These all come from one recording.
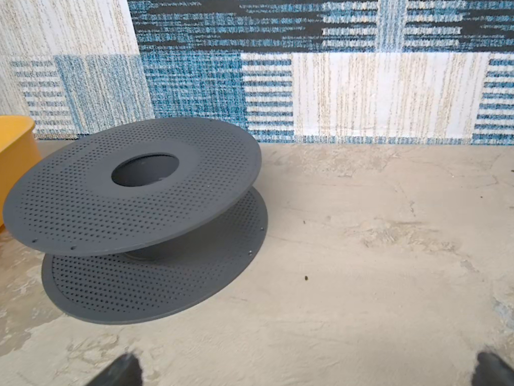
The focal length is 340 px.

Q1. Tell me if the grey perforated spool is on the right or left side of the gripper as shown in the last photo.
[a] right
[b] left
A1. b

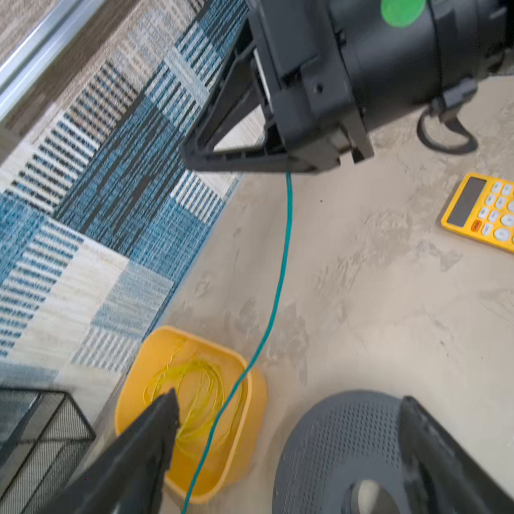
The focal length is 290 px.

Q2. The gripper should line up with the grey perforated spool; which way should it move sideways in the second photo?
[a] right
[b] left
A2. a

